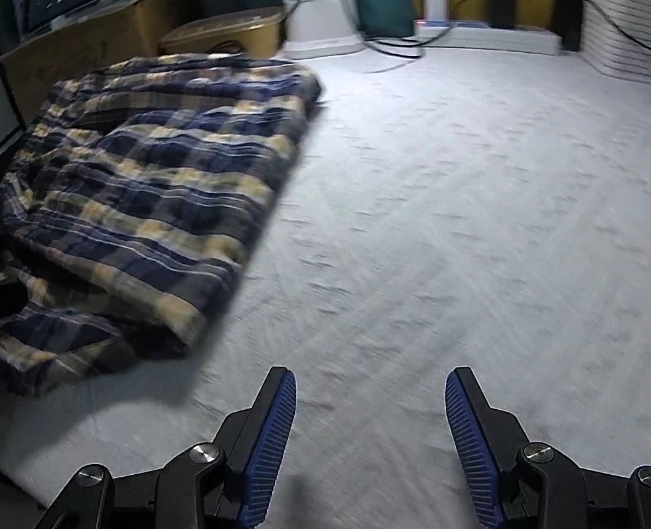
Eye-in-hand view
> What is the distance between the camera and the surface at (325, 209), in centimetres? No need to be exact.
About 21cm.
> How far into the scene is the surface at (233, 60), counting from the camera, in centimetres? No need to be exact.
About 30cm.
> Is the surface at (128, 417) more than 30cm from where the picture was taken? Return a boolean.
False
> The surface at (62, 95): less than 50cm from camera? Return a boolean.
True
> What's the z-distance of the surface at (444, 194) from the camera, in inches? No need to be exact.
About 8in.
